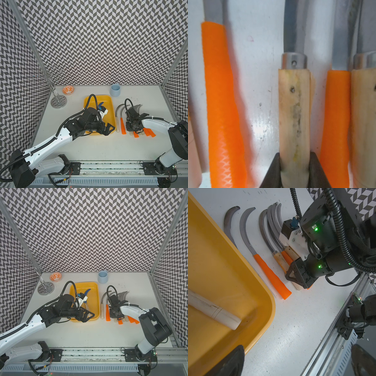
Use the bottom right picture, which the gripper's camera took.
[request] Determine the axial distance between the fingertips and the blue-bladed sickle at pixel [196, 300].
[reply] roughly 9.4cm
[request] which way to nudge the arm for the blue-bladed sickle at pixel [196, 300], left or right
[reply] left
